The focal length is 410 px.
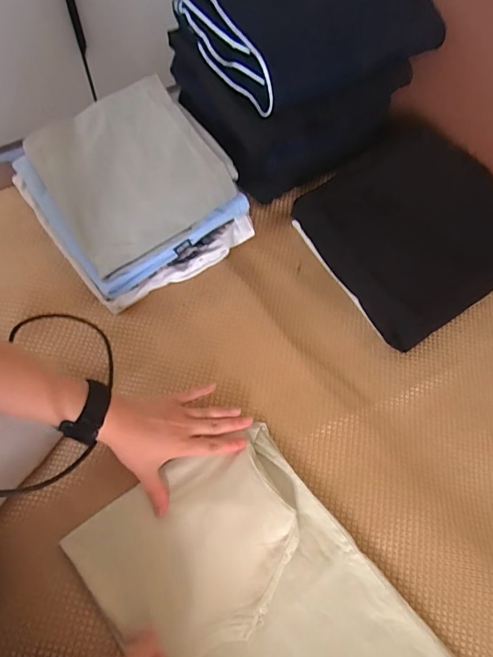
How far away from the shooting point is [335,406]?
1.659 ft

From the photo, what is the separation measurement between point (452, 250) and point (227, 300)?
12.22 inches

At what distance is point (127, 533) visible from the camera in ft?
1.41

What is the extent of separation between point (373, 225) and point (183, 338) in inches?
12.14

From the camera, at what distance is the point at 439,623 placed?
15.91 inches

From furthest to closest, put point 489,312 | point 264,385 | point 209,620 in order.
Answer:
1. point 489,312
2. point 264,385
3. point 209,620

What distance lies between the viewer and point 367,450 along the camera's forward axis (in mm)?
483

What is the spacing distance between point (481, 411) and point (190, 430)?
14.65 inches

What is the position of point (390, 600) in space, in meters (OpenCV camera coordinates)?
(0.149, 0.283, 0.403)

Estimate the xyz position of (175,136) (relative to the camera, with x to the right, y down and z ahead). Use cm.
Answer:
(-9.5, -25.7, 59.0)

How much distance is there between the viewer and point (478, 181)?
21.86 inches

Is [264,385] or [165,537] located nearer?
[165,537]

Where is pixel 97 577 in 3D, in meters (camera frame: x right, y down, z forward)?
(-0.151, 0.254, 0.406)

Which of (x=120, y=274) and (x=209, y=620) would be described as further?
(x=120, y=274)

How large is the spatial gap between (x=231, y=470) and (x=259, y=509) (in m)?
0.05

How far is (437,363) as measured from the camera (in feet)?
1.78

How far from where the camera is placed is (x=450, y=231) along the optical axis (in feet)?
1.84

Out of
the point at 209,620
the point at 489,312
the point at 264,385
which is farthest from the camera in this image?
the point at 489,312

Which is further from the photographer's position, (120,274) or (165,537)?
(120,274)

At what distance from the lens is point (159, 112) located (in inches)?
23.94

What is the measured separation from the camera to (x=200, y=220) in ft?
1.74

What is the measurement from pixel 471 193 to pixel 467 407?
11.10 inches

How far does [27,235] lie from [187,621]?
20.83 inches
